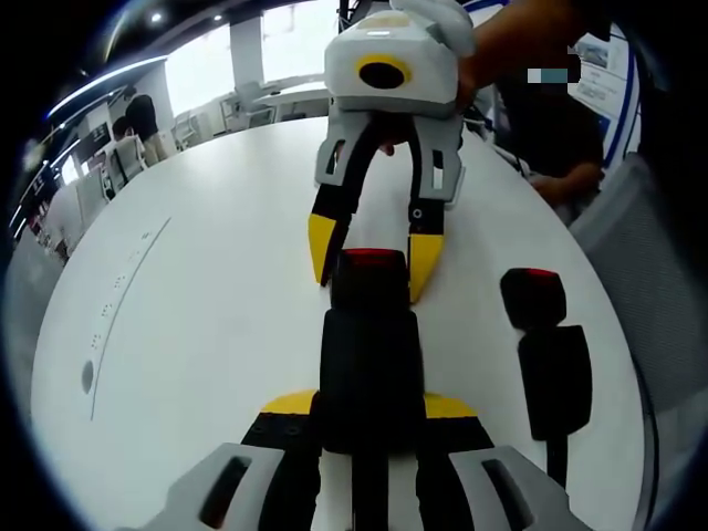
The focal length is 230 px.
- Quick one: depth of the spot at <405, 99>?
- The estimated depth of the spot at <405, 99> from the camera is 10.6 centimetres.
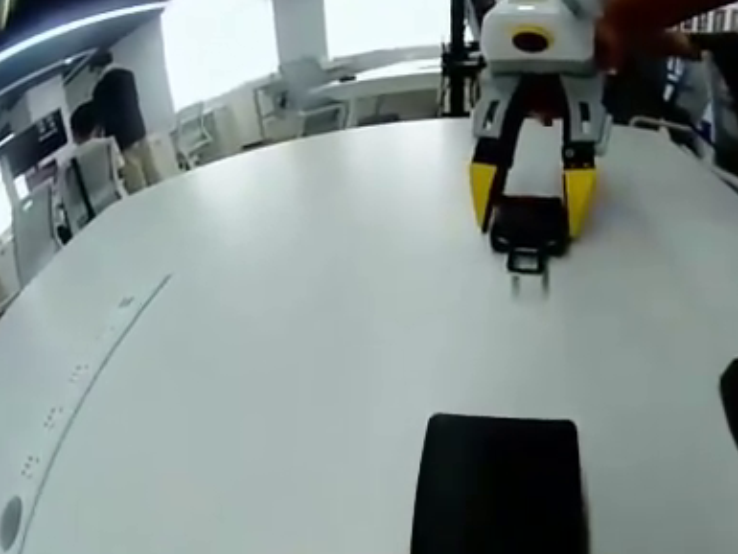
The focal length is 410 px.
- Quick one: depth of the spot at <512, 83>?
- The estimated depth of the spot at <512, 83> from the camera is 26.9 centimetres.
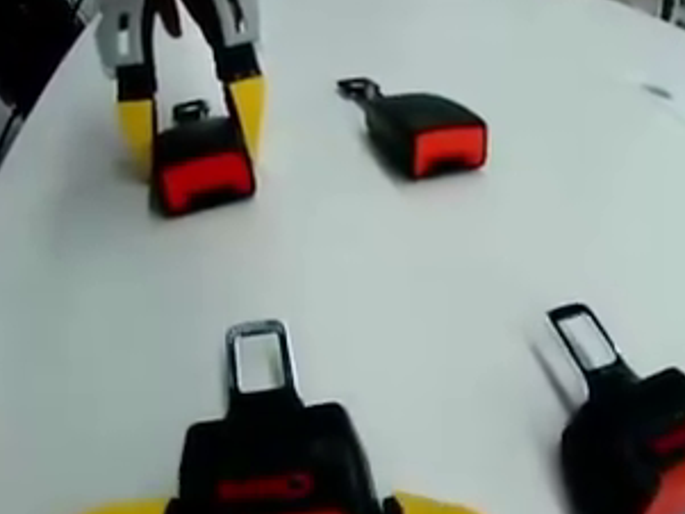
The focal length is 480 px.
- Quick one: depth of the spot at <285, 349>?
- The estimated depth of the spot at <285, 349> from the camera is 16.2 centimetres.
